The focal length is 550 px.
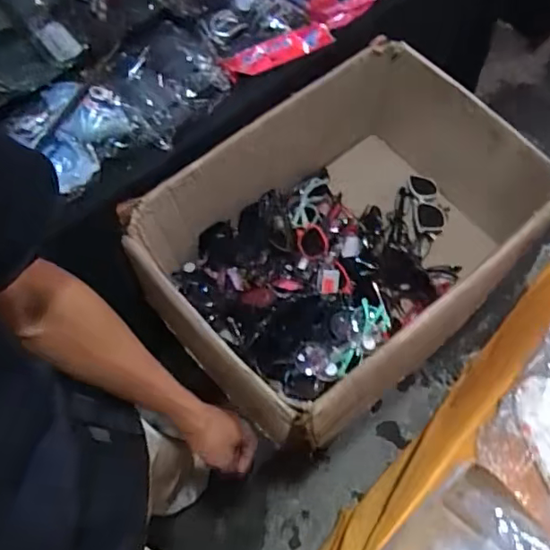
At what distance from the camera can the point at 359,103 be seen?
3.197 feet

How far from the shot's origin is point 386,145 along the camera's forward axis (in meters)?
1.049

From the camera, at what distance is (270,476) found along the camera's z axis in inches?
54.23

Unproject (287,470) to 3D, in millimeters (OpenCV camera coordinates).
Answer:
(37, 465, 1370)

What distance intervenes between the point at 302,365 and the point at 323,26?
579 millimetres

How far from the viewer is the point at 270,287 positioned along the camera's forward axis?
2.654ft

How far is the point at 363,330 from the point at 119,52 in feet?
1.922

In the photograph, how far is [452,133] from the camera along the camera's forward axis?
3.041 ft

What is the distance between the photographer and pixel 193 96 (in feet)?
2.843

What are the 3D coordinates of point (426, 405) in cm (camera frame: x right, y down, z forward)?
(38.0, 32.2, 136.8)

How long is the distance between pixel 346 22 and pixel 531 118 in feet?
3.257

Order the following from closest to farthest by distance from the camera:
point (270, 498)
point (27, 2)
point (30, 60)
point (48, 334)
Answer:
point (48, 334) → point (27, 2) → point (30, 60) → point (270, 498)

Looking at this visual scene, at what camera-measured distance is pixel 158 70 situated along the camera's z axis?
858 mm

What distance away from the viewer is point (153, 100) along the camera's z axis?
0.854 m

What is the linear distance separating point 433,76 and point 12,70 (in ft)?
2.051

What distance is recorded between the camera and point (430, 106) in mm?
902

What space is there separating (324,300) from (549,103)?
1.275m

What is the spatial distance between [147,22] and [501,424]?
0.779 meters

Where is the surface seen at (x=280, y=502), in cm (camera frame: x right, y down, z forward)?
(2.0, 52.5, 134.2)

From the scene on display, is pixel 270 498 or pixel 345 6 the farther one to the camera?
pixel 270 498

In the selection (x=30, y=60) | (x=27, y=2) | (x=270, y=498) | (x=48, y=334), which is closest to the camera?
(x=48, y=334)

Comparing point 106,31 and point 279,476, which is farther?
point 279,476

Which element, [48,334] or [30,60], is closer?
[48,334]
